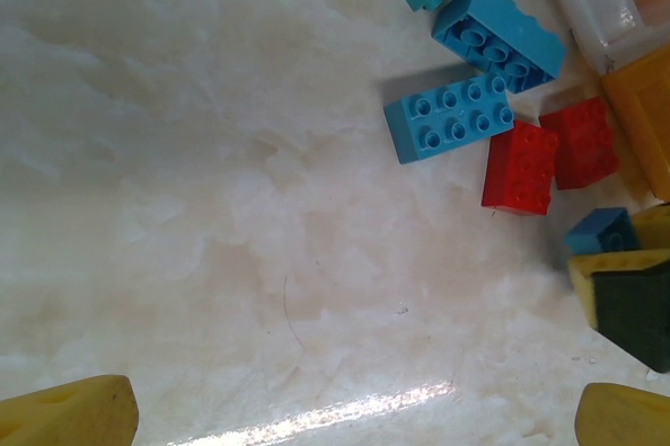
If a person nudged the red lego seen at 520,171 into line with the gripper, toward which side of the image would they nudge it? Left
What lateral direction should the gripper take to retreat from the blue brick seen at 482,25? Left
Which vertical direction in the frame gets the red lego seen at 520,171 over to the blue brick seen at 482,25? Up
